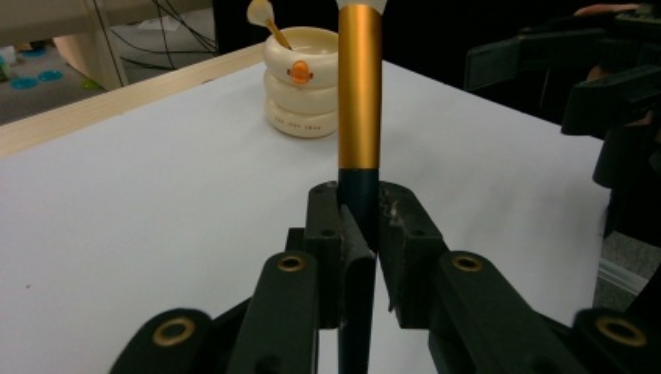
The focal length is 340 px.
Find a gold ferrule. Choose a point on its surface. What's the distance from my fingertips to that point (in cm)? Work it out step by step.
Where the fingertips would meet: pixel (359, 209), depth ≈ 11.4 cm
Gold ferrule: pixel (359, 58), depth ≈ 8.6 cm
Ahead = object depth - fingertip depth = 8.6 - 11.4 = -2.8 cm
Right of the fingertips ≈ -0.2 cm
Down from the fingertips ≈ -4.0 cm
Total distance = √(ahead² + right² + down²) = √((-2.8)² + (-0.2)² + (-4.0)²) = 4.9 cm
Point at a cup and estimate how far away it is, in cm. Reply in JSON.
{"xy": [301, 66], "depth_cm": 33.5}
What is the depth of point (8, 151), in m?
0.36
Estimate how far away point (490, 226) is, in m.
0.33
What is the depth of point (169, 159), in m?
0.35
